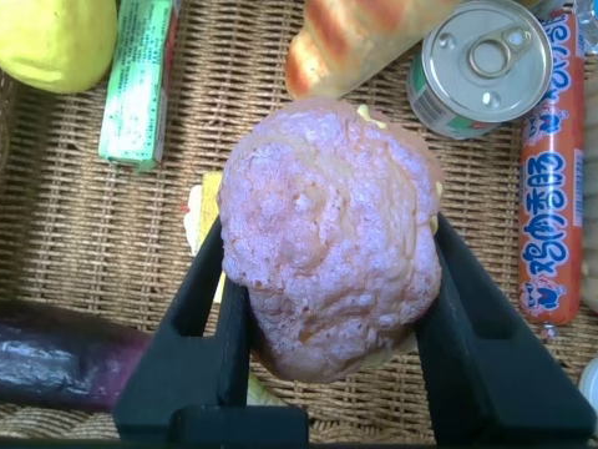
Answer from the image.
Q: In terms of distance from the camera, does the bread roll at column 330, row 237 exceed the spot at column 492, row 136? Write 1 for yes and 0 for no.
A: 0
